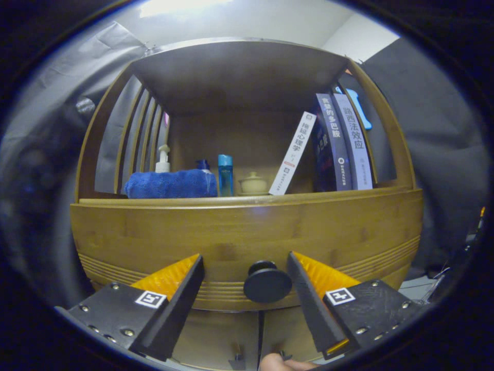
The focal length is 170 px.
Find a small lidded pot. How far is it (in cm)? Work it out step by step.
Position in the image: (253, 184)
Opposite edges: (240, 183), (267, 183)
Span in the image = 267 - 240 = 27 px
Real span ≈ 6.9 cm
Distance = focal length * real span / span in the image = 170 * 6.9 / 27 = 43.4 cm
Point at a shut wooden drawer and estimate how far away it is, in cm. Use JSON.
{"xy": [243, 232], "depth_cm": 14.9}
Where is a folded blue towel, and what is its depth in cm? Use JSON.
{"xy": [170, 184], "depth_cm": 26.7}
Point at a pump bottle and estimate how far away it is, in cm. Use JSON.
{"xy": [163, 159], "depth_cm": 44.2}
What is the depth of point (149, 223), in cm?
14.6
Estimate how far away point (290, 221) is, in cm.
15.1
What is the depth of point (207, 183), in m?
0.305
